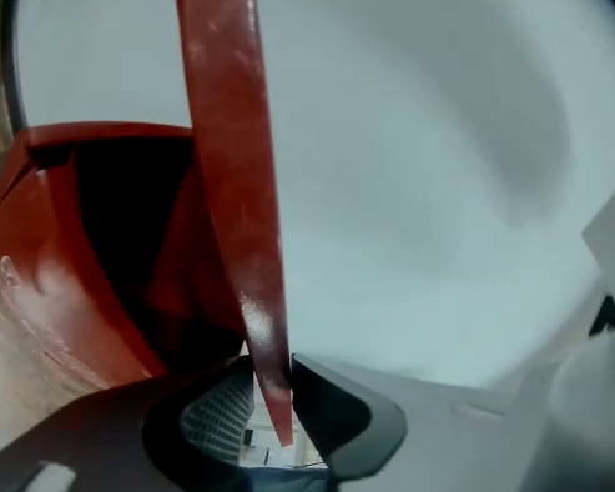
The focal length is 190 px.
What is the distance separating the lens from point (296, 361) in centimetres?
8.9

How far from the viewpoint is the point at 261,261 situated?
5.9 cm

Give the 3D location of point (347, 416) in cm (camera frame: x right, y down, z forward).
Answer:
(1.8, 6.4, 5.5)

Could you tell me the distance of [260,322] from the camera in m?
0.070

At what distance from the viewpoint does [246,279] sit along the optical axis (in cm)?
6.1

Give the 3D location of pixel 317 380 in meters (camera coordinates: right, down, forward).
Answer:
(0.006, 0.061, 0.074)

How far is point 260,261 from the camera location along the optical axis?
59 millimetres

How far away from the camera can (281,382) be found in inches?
3.55

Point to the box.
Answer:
(119, 239)

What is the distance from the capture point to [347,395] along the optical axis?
58 mm

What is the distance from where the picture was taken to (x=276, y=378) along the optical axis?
88 mm
